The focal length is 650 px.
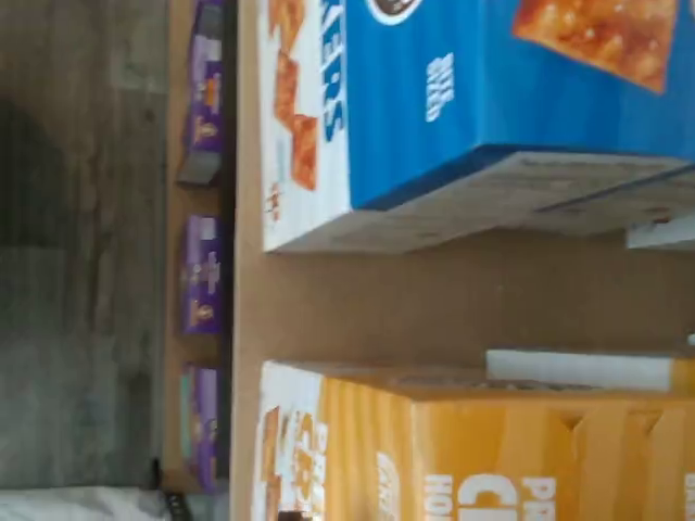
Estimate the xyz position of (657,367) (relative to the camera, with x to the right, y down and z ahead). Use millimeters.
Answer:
(110, 35, 242)

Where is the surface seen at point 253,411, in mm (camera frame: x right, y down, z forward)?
(-50, 67, 316)

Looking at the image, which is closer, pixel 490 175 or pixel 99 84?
pixel 490 175

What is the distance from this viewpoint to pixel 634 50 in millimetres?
132

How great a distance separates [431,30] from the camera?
14.9 cm

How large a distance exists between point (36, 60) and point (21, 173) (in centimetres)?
17.1

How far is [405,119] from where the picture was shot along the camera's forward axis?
0.16m

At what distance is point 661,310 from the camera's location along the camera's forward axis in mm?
397

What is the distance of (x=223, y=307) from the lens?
1.194 feet

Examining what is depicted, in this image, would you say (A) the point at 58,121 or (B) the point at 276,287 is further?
(A) the point at 58,121

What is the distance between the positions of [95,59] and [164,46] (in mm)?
106

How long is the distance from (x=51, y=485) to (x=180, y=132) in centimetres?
52.7

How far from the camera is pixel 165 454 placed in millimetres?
923

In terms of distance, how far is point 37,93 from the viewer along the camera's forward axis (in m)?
0.97

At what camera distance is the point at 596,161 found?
0.14 meters

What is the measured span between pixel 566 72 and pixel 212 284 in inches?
26.11

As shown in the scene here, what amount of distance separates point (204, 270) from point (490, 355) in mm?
471

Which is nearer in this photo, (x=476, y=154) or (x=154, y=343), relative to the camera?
(x=476, y=154)

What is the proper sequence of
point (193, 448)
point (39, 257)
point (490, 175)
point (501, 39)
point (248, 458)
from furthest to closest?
point (39, 257), point (193, 448), point (248, 458), point (490, 175), point (501, 39)

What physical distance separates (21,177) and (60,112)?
0.11 metres

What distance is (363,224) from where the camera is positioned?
22.9 cm

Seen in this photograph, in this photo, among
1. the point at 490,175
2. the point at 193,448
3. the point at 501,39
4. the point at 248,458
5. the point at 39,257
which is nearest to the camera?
the point at 501,39

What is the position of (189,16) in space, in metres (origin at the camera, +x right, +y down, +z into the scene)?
(-0.246, -0.375, 0.969)
